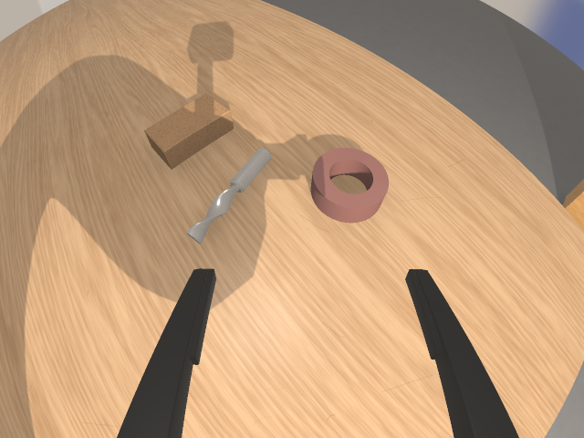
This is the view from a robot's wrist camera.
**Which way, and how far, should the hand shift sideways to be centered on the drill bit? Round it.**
5 centimetres to the left

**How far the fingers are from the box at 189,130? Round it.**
18 centimetres

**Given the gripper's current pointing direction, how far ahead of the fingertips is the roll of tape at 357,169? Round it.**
13 centimetres

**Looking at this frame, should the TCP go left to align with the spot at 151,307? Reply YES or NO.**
YES

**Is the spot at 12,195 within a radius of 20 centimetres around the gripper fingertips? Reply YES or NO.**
NO

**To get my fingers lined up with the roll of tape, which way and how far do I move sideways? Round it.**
4 centimetres to the right

